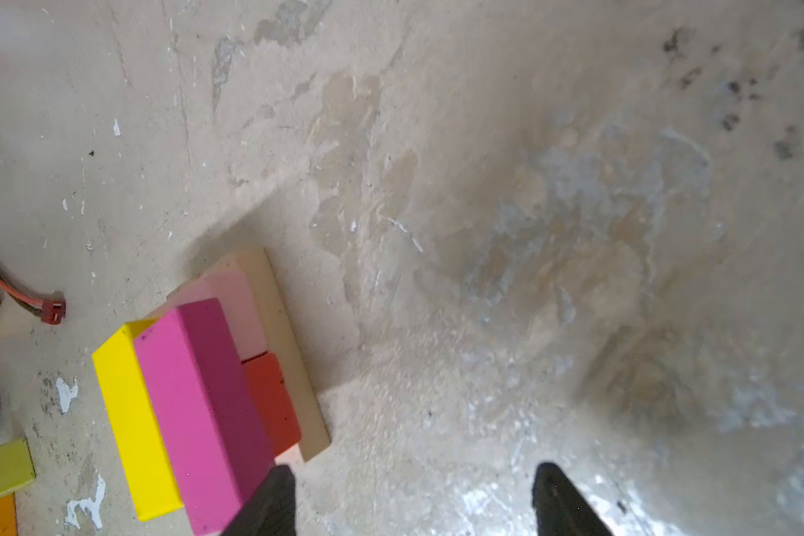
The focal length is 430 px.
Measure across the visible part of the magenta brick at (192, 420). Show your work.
True size ≈ 3.0 cm
Edges: (160, 431), (252, 401)
Size in pixels = √((252 − 160)² + (431 − 401)²) = 97 px
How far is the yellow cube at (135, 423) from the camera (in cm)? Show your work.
True size ≈ 6.0 cm
Edges: (121, 327), (150, 518)
Size in pixels = √((150 − 121)² + (518 − 327)²) = 193 px
Distance = focal length × true size / size in pixels = 430 × 6.0 / 193 = 13.4 cm
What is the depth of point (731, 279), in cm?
9.5
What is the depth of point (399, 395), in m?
0.14
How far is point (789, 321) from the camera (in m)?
0.09
